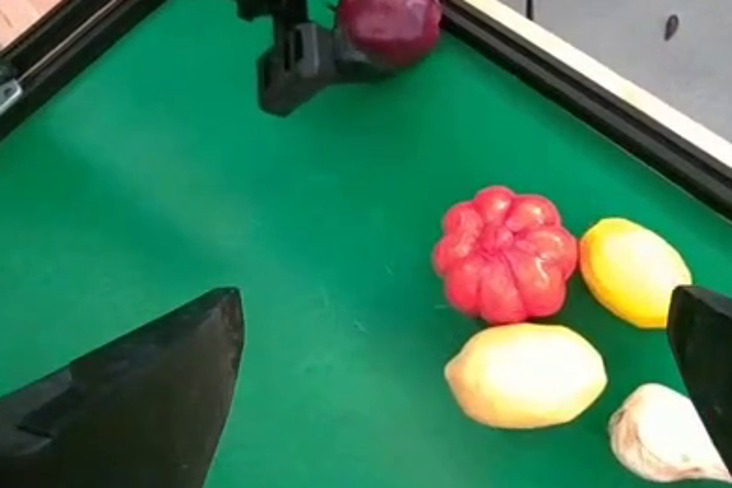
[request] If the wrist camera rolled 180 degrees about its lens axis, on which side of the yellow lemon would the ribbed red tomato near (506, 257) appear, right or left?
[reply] right
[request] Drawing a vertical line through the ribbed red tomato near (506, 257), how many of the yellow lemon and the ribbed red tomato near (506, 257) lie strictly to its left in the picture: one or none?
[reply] none
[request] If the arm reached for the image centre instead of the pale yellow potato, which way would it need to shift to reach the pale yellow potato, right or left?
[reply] right
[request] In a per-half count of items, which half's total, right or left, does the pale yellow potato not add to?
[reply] left
